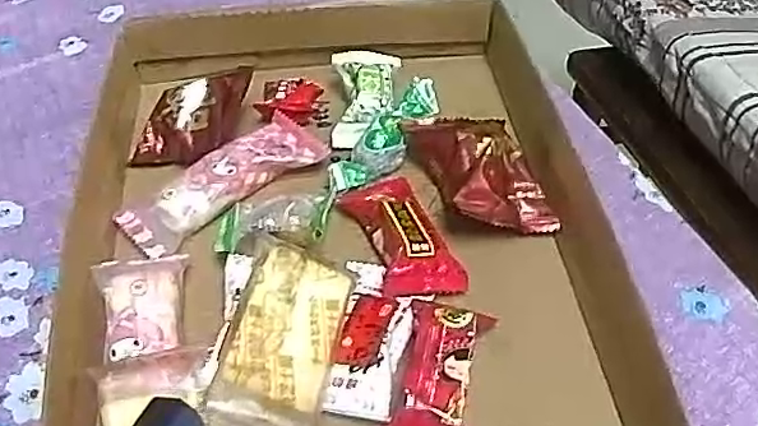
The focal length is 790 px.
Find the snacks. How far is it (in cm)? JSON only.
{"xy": [312, 251], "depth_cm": 29.2}
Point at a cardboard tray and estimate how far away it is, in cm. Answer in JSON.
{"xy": [618, 302], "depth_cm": 29.0}
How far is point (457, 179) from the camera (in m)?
0.334
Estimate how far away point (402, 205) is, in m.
0.324
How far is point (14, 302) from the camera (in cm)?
28.7
